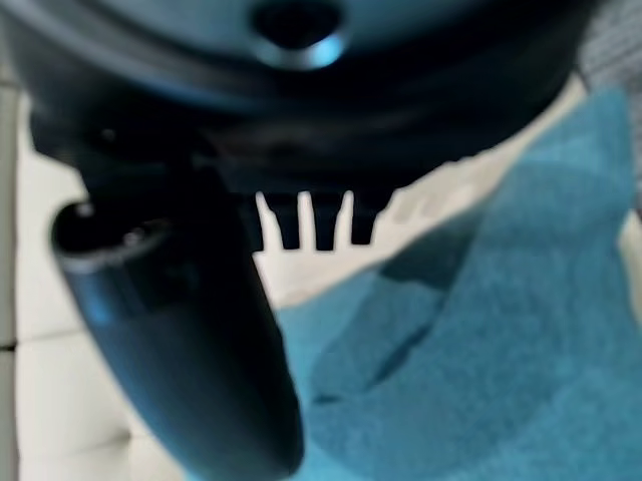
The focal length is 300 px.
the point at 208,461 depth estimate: 7.8cm
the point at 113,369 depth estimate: 6.6cm
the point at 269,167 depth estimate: 6.5cm
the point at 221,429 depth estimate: 7.2cm
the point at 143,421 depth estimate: 7.6cm
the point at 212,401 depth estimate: 6.9cm
